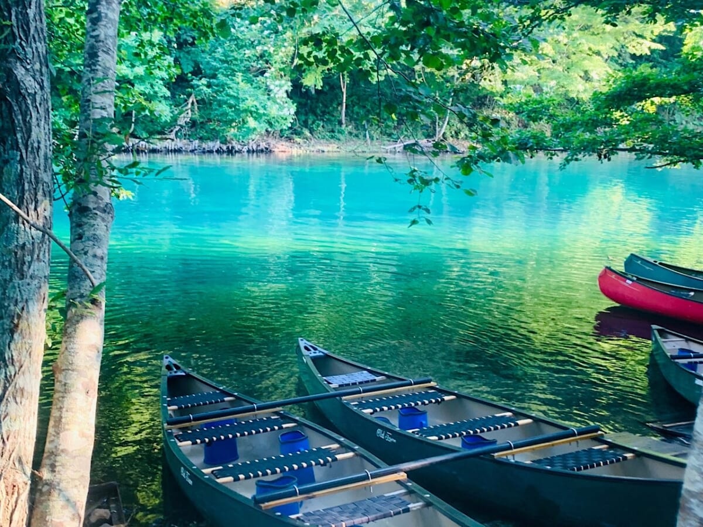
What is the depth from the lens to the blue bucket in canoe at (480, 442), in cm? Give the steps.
Opposite edges: (460, 443), (496, 440)
True size parallel to the image plane ≈ 33.5 cm
Size in the image = sqrt((496 - 460)^2 + (443 - 440)^2) = 36 px
Focal length ≈ 660 px
Distance = focal length * true size / size in the image = 660 * 33.5 / 36 = 614.2 cm
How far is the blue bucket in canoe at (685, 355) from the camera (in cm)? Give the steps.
Opposite edges: (677, 354), (699, 361)
True size parallel to the image plane ≈ 31.8 cm
Size in the image = sqrt((699 - 677)^2 + (361 - 354)^2) = 23 px
Distance = focal length * true size / size in the image = 660 * 31.8 / 23 = 912.5 cm
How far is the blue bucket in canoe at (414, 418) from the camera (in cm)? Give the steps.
Opposite edges: (397, 418), (427, 418)
True size parallel to the image plane ≈ 30.3 cm
Size in the image = 427 - 397 = 30 px
Distance = focal length * true size / size in the image = 660 * 30.3 / 30 = 666.6 cm
